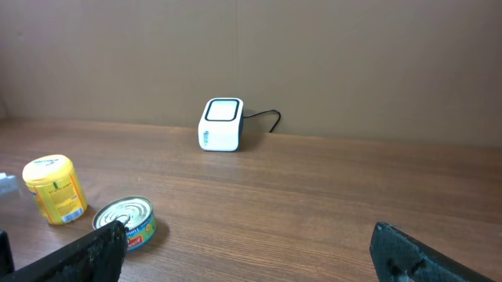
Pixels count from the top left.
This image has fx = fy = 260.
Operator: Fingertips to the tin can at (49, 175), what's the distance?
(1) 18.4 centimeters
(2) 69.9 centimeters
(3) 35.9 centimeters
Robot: (3)
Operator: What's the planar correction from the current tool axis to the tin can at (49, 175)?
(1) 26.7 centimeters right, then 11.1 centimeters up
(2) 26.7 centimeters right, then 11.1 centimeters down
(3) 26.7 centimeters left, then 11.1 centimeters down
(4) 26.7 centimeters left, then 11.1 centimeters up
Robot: (3)
